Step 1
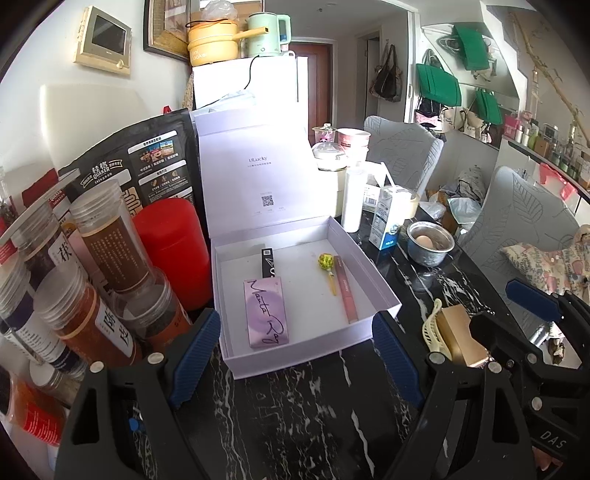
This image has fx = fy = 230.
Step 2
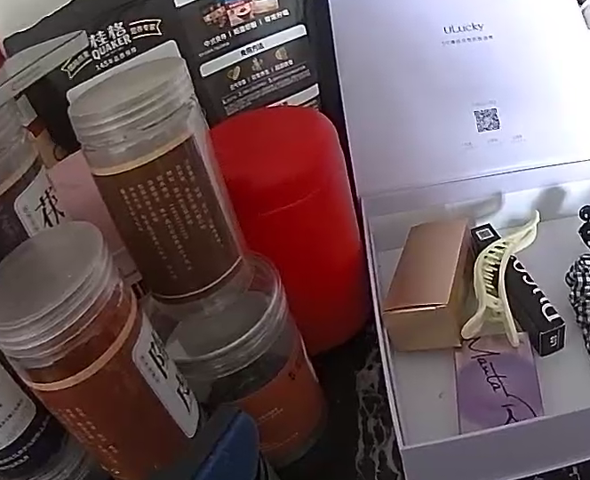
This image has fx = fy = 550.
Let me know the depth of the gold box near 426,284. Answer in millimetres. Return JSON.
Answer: {"value_mm": 340}
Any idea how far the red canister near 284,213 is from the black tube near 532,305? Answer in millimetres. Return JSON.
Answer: {"value_mm": 169}
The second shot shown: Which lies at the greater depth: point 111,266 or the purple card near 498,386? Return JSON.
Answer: {"value": "purple card near 498,386"}
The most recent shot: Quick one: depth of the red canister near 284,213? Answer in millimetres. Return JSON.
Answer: {"value_mm": 311}
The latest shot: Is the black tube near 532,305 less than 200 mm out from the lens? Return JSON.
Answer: {"value": false}
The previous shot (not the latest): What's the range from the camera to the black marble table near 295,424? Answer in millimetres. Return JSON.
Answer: {"value_mm": 199}
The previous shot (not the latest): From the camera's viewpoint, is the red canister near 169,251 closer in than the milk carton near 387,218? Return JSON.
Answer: {"value": true}
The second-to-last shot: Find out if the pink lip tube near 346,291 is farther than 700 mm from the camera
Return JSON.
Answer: {"value": false}
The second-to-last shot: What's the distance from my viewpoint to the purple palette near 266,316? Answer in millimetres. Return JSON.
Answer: {"value_mm": 277}
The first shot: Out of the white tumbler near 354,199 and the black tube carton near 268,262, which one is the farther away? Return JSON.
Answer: {"value": "white tumbler"}
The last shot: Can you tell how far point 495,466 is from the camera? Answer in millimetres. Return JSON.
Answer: {"value_mm": 259}
